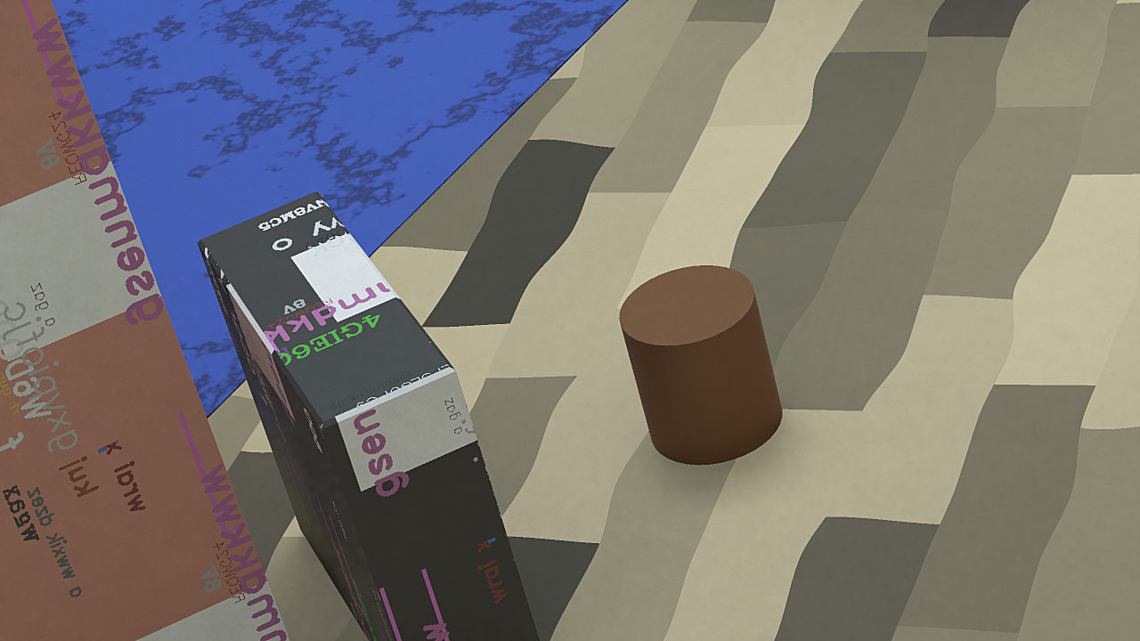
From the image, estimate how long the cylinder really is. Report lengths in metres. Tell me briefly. That's around 0.040 meters.
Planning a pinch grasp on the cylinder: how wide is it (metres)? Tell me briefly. Just about 0.027 meters.
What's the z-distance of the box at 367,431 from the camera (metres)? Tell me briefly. The depth is 0.499 meters.
